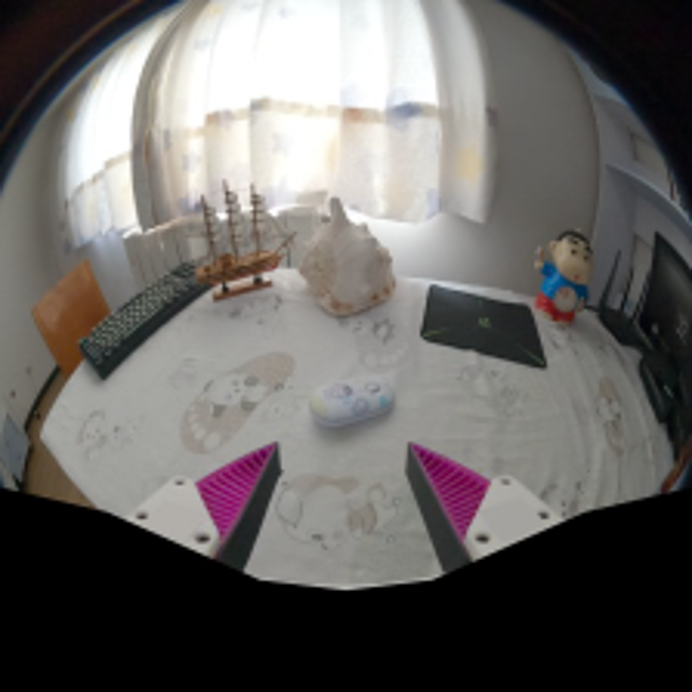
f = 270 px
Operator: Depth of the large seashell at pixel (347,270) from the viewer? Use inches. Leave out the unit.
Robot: 17.6
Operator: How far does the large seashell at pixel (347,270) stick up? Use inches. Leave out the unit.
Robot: 5.5
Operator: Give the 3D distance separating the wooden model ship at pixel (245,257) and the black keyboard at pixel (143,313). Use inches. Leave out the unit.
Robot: 9.4
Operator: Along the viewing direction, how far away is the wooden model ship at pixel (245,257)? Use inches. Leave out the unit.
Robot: 19.7
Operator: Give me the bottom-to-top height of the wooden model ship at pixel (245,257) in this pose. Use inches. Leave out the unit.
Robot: 6.3
